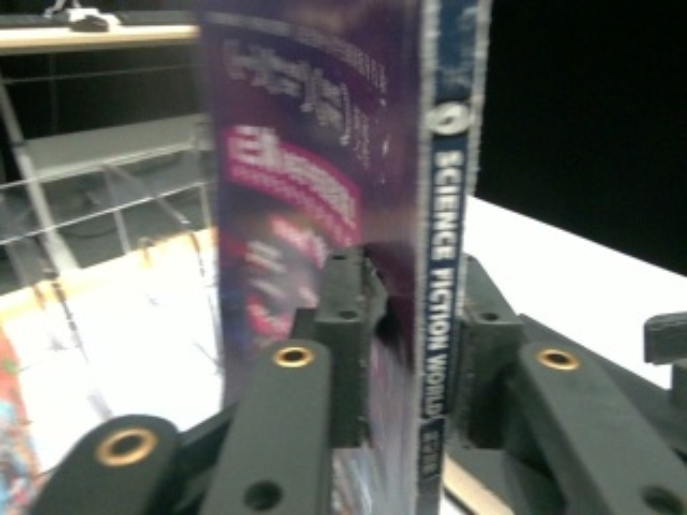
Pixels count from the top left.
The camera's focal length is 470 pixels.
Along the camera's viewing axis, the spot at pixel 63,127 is 172.9 cm out.
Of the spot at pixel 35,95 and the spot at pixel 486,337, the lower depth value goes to the spot at pixel 486,337.
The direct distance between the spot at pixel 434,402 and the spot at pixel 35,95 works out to 197.9 cm.
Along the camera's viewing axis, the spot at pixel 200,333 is 38.1 cm out.
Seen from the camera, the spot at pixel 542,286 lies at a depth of 44.9 cm.
